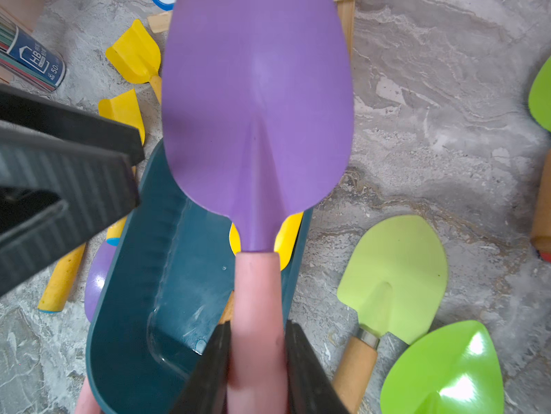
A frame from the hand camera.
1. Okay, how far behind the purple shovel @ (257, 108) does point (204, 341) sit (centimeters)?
14.9
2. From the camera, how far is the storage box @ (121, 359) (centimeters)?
21.8
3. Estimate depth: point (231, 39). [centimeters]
8.1
